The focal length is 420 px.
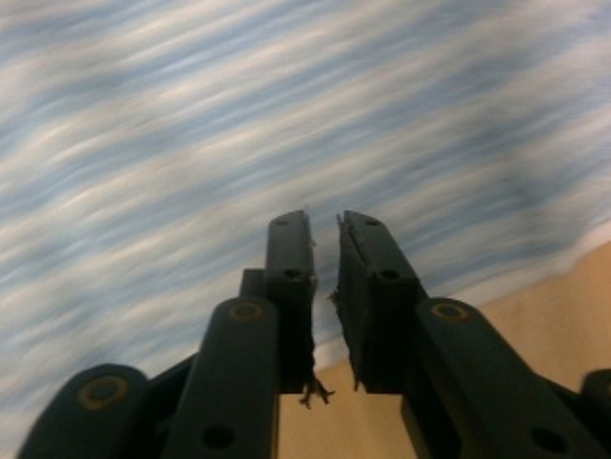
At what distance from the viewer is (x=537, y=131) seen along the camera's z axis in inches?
5.18

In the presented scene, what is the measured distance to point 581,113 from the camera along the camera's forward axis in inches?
5.18

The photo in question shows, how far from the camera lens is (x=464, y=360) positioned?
60mm

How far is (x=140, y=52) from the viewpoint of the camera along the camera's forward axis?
0.389ft

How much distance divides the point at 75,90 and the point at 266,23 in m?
0.060

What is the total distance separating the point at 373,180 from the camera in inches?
5.14

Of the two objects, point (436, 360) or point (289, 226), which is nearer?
point (436, 360)

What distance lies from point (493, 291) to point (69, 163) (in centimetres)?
14.1

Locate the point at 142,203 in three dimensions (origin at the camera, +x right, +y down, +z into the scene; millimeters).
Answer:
(-51, -8, 126)

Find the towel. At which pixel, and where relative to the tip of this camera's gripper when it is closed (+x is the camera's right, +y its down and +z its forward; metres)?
(167, 144), offset (-0.044, -0.032, 0.011)

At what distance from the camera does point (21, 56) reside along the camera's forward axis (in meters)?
0.116

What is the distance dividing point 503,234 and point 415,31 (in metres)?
0.069

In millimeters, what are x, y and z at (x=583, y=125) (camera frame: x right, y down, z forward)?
(86, -32, 132)

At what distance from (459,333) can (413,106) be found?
8.2 cm

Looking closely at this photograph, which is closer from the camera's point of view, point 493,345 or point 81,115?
point 493,345

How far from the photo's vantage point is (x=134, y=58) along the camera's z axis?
0.389 ft

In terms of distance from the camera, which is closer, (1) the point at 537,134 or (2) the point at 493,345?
(2) the point at 493,345

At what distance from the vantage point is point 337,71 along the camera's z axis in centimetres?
12.4
